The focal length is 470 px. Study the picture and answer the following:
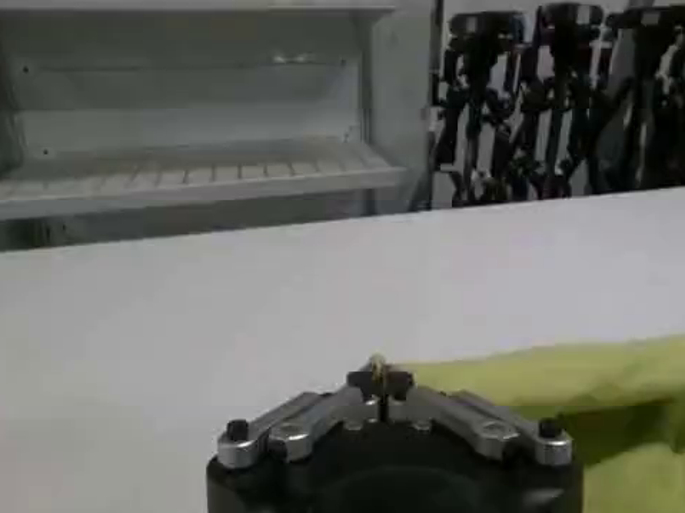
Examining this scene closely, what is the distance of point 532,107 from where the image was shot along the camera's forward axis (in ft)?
3.89

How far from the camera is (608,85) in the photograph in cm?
143.5

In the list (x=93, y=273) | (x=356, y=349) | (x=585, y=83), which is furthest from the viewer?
(x=585, y=83)

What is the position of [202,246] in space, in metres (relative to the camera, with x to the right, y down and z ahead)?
(-0.156, -0.011, 0.530)

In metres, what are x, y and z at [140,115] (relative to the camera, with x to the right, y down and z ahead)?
(-0.525, -0.368, 1.239)

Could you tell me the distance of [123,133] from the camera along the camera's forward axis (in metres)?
1.24

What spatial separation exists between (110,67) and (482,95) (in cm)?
92.2

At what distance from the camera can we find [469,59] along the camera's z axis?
3.824 feet

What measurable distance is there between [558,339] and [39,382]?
37.5 cm

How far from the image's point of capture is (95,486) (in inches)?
9.65

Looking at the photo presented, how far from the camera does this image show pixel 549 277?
1.476 ft

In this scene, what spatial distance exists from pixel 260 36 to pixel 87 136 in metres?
0.52

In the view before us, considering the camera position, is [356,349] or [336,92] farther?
[336,92]

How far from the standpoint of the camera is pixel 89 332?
378 millimetres

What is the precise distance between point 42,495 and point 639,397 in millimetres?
326

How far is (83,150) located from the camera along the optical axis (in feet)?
4.05

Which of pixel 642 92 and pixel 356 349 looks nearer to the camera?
pixel 356 349

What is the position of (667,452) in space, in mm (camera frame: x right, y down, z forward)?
(178, 107, 252)

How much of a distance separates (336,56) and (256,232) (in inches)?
35.55

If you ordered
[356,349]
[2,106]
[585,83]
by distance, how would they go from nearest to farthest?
[356,349] < [2,106] < [585,83]

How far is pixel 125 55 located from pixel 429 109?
0.79 m

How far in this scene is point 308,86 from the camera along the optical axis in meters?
1.31

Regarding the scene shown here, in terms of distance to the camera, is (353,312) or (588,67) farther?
(588,67)
